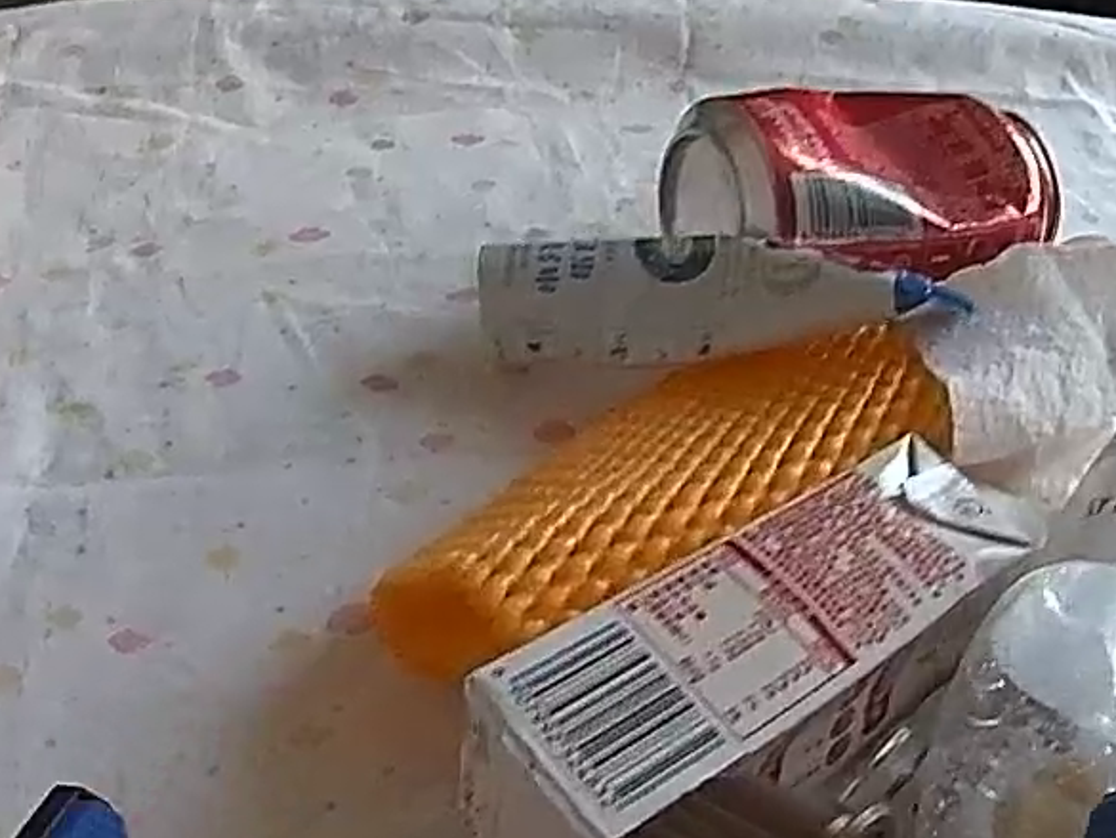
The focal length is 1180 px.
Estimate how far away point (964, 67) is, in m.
0.466
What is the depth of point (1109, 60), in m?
0.490
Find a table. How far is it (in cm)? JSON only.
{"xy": [67, 371], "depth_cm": 29.4}
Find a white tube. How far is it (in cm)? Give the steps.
Pixel: (676, 304)
Edges: (477, 302), (968, 302)
Size in pixels = 968 - 477 = 491 px
Real size ≈ 12.1 cm
Depth = focal length * real size / size in pixels = 1180 * 12.1 / 491 = 29.1 cm
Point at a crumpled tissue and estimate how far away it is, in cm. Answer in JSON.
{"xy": [1067, 361], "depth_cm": 27.8}
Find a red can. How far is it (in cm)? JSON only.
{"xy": [867, 165], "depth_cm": 30.9}
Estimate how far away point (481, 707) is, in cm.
18.5
